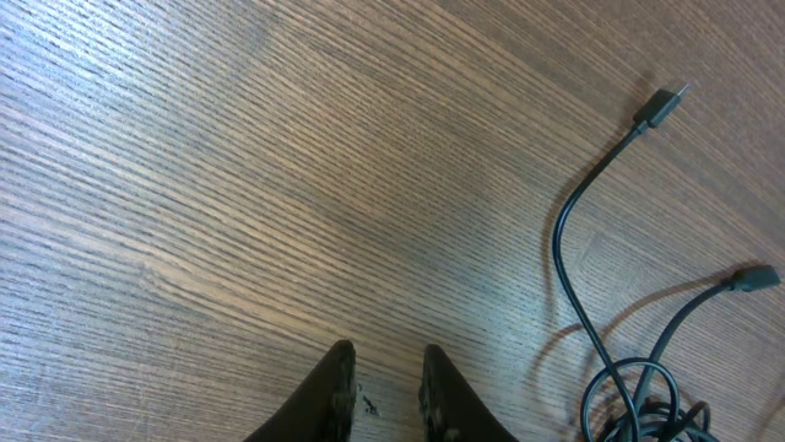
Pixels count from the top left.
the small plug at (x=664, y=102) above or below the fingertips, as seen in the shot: Above.
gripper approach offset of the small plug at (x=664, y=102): 11.3 cm.
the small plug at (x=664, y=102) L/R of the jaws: Right.
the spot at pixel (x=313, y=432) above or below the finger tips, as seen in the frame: Below.
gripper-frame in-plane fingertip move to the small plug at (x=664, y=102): 12.3 cm right and 4.2 cm up.
